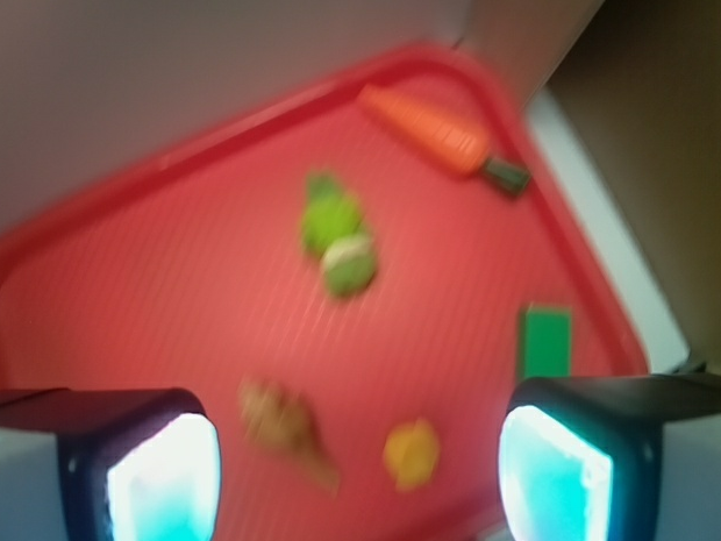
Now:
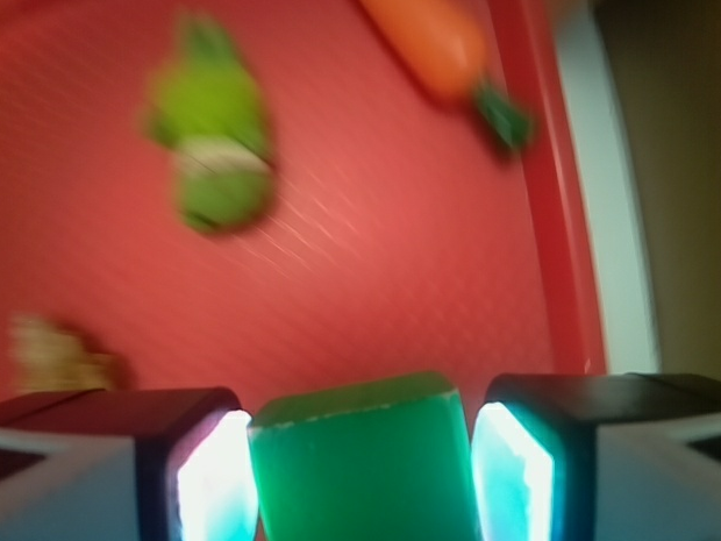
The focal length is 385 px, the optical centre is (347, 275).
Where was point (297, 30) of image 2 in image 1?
[361, 160]
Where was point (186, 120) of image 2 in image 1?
[324, 235]
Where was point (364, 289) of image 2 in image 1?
[450, 305]
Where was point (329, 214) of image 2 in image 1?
[414, 265]
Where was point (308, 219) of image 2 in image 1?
[402, 272]
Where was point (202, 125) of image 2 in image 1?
[335, 235]
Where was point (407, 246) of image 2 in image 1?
[468, 270]
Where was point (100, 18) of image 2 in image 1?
[237, 184]
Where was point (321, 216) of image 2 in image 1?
[410, 268]
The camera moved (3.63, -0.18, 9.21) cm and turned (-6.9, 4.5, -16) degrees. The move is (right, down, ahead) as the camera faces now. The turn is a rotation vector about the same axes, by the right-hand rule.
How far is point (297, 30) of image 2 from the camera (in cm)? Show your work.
In image 1: (361, 160)
Lens distortion: too large to triangulate
Estimated depth: about 15.9 cm
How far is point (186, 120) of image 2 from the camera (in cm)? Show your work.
In image 1: (324, 235)
Lens distortion: small
Corrected for the turn = (324, 235) rotated by (6.9, -4.5, 16) degrees = (312, 178)
Shift in x = 312 - 186 = 126 px
Pixels from centre = 312 - 347 = -35 px
Depth = (focal length * move right - pixels from centre * move ahead) / shift = (385 * 3.63 - (-35) * 9.21) / 126 = (1397.55 - (-322.35)) / 126 = 1719.9 / 126 = 13.7 cm
